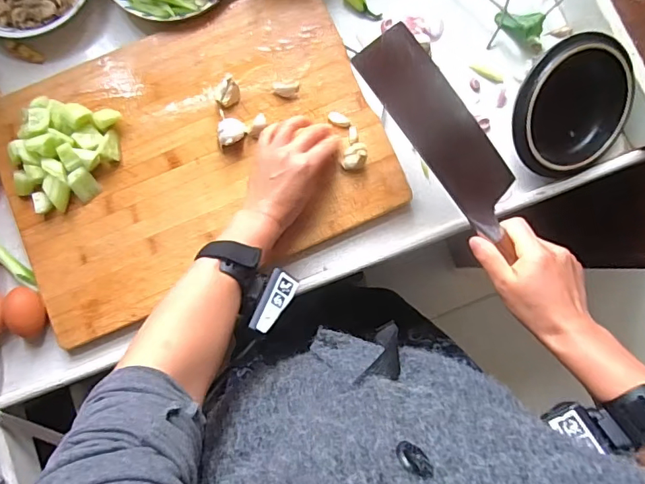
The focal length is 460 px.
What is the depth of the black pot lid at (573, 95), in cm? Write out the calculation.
Opposite edges: (573, 34), (573, 174)
Physical span ≈ 16.3 cm
Span in the image = 174 - 34 = 140 px
Depth = focal length * physical span / span in the image = 460 * 16.3 / 140 = 53.6 cm
